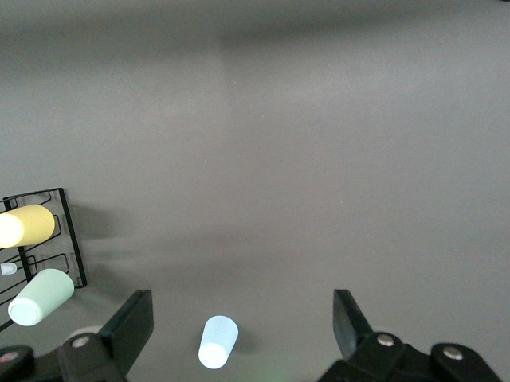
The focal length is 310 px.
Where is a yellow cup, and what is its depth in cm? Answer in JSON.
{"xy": [29, 224], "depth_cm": 53.6}
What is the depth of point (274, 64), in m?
0.56
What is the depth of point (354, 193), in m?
0.60
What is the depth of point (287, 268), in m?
0.64
